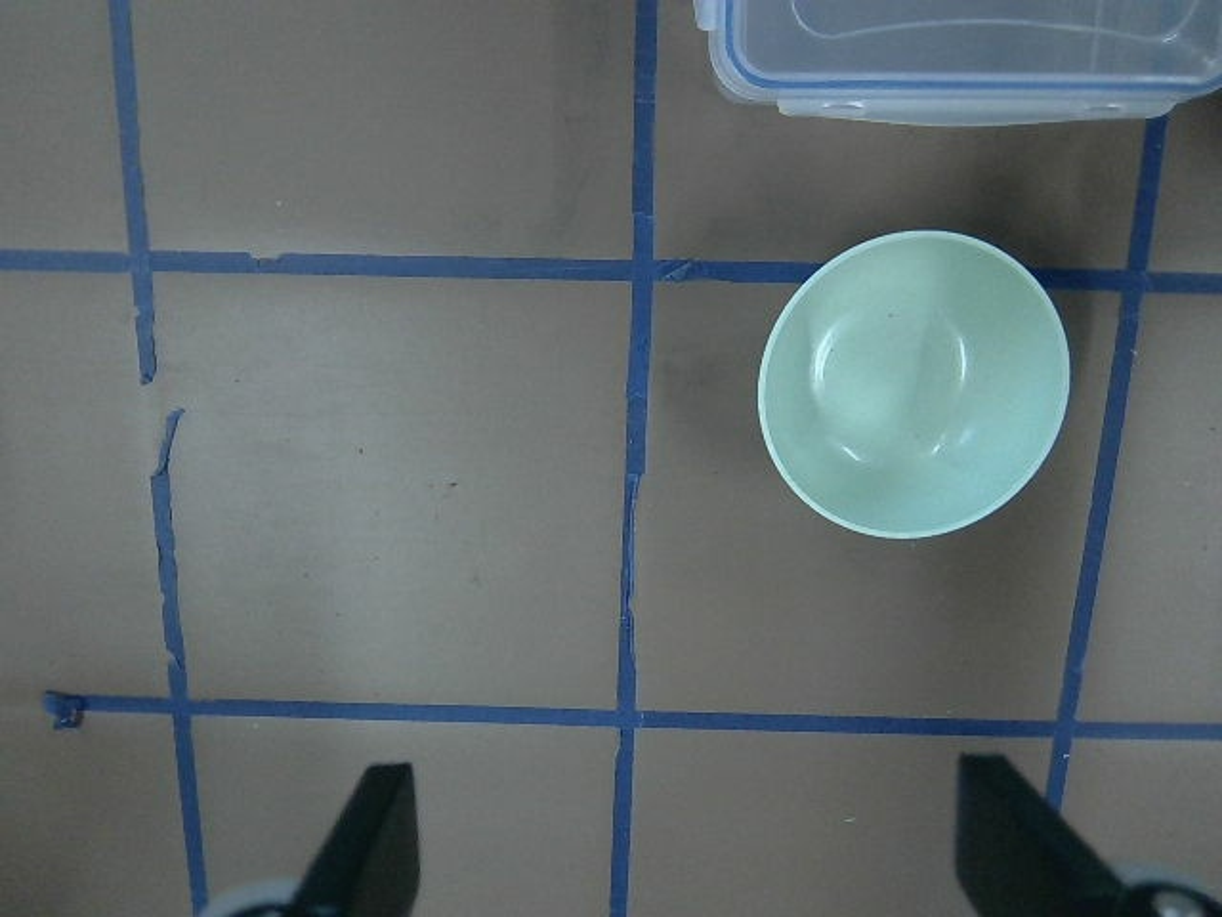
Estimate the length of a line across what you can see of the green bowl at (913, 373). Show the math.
Real size ~ 13.3 cm
Opposite edges: (913, 232), (913, 537)
Size in pixels = 537 - 232 = 305 px
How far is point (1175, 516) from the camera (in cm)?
45.4
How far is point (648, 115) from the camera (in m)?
0.41
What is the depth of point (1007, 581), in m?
0.46
